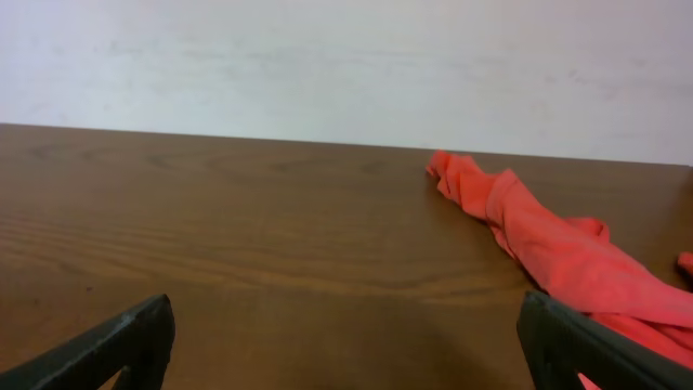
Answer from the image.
> Give me the direct distance from the spot at (110,295) to the white wall @ (325,65).
1: 42.4 cm
2: 88.7 cm
1
> Which is closer: the spot at (104,358), the white wall @ (325,65)?
1: the spot at (104,358)
2: the white wall @ (325,65)
1
> please estimate depth for the spot at (70,347)
1: 6.5 cm
2: 31.1 cm
3: 14.3 cm
1
> Which is farther away in this picture, the spot at (110,295) or the spot at (454,234)?
1: the spot at (454,234)
2: the spot at (110,295)
1
> Looking at this photo, what's the depth of the spot at (309,130)?
1: 116.8 cm
2: 422.9 cm
3: 61.4 cm
4: 222.2 cm
3
